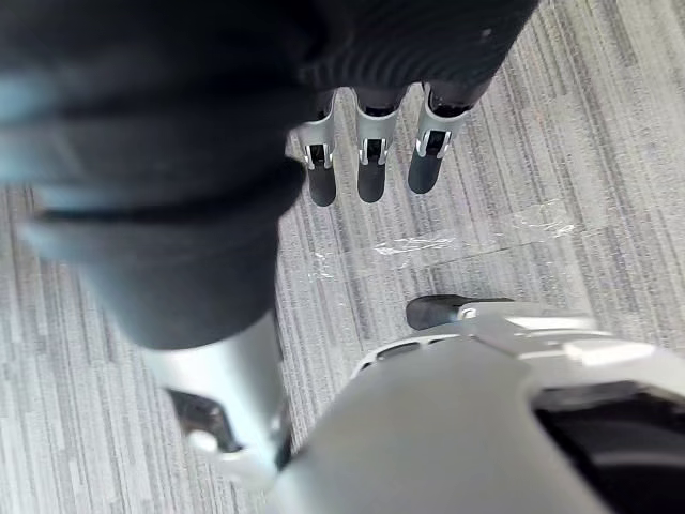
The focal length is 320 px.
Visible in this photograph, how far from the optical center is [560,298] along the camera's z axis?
0.510m

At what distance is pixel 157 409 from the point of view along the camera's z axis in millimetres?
733

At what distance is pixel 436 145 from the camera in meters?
0.161

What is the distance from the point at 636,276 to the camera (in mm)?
484

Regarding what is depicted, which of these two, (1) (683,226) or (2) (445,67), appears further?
(1) (683,226)

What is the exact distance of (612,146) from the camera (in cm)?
50.1

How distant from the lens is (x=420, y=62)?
0.219 ft

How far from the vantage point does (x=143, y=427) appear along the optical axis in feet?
2.442

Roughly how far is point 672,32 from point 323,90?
2.480 feet

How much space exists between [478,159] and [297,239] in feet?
1.166

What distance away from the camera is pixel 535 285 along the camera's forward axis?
0.519 m

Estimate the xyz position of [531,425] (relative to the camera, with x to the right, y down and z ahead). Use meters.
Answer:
(0.056, 0.045, 0.092)

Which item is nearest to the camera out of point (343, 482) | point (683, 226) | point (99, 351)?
point (343, 482)

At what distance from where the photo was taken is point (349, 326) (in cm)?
59.9

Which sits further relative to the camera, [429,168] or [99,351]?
[99,351]

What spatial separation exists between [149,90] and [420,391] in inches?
2.97

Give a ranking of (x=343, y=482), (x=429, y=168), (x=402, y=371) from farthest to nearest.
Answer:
(x=429, y=168) > (x=402, y=371) > (x=343, y=482)

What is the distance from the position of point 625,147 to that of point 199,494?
1017 mm

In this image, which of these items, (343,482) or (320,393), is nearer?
(343,482)

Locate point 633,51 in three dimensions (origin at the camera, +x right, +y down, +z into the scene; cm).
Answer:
(47.4, -34.5, 49.8)

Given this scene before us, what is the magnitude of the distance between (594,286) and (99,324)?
3.399ft

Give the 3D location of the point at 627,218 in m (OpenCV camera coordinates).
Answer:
(0.449, -0.077, 0.491)

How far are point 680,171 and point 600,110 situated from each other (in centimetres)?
14.7
